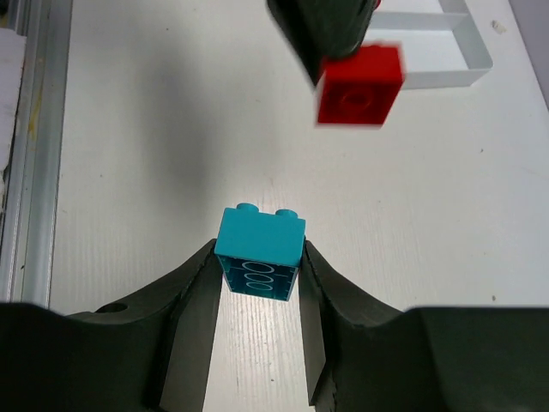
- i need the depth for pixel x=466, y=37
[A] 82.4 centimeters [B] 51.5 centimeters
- B
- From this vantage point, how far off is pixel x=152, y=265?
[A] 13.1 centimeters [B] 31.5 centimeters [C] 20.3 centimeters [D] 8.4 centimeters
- B
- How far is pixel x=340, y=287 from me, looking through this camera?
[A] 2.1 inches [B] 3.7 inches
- B
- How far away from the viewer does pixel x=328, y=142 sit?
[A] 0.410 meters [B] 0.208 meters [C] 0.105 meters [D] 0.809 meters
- A
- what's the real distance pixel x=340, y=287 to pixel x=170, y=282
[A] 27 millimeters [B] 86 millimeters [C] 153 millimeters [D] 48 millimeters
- D
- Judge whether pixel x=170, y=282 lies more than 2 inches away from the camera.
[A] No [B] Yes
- B
